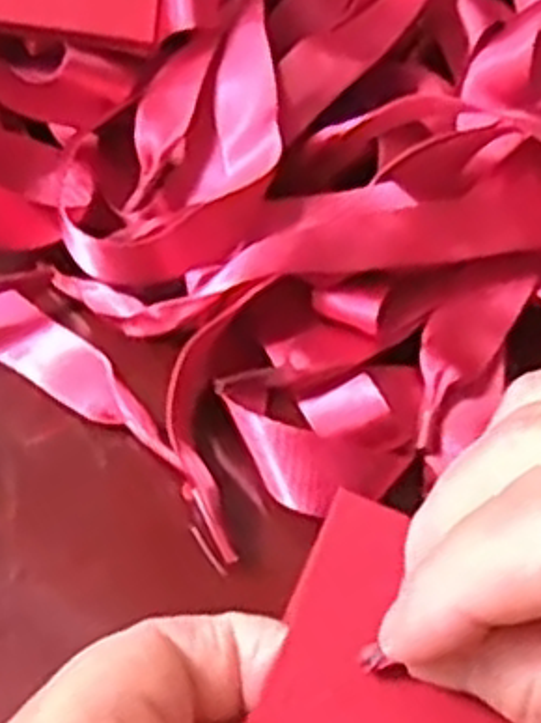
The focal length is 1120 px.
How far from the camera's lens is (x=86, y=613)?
10.82 inches

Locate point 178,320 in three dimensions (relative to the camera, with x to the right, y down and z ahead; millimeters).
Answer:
(-25, -11, 304)

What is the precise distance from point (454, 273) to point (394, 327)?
0.99 inches

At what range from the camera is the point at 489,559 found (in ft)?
0.580

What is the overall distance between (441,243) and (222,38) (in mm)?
88

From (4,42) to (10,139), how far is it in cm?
3.2

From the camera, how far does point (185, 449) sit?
282 millimetres

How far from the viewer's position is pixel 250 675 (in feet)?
0.686

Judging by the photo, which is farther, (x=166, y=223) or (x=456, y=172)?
(x=456, y=172)

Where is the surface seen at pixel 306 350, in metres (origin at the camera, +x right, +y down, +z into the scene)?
(0.009, -0.003, 0.304)

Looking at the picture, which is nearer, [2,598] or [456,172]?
[2,598]

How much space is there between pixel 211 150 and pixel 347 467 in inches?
4.09

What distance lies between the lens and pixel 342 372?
0.958 ft

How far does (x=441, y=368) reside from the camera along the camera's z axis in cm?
29.8

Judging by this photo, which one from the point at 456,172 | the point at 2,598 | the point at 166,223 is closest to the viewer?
the point at 2,598

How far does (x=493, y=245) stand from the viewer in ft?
1.027

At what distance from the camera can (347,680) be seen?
8.11 inches

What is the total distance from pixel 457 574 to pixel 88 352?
155 mm

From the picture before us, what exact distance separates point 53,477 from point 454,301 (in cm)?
11.8

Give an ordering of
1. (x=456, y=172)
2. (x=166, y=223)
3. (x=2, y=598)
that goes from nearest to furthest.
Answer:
1. (x=2, y=598)
2. (x=166, y=223)
3. (x=456, y=172)

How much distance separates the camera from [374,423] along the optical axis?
286 mm

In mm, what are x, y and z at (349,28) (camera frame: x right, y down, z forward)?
(24, -101, 347)
